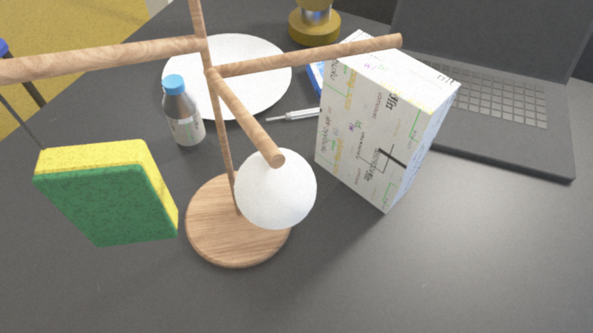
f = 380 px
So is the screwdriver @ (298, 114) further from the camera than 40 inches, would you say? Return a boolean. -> false
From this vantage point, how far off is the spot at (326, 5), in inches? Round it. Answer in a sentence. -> Looking through the camera, the spot at (326, 5) is about 28 inches away.
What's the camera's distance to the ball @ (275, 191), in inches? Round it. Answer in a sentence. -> The range from the camera to the ball @ (275, 191) is 9 inches.
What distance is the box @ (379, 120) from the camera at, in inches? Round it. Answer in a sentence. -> From where the picture was taken, the box @ (379, 120) is about 17 inches away.
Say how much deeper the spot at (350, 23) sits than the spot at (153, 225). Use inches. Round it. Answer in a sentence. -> Measured from the camera, the spot at (350, 23) sits behind the spot at (153, 225) by 20 inches.
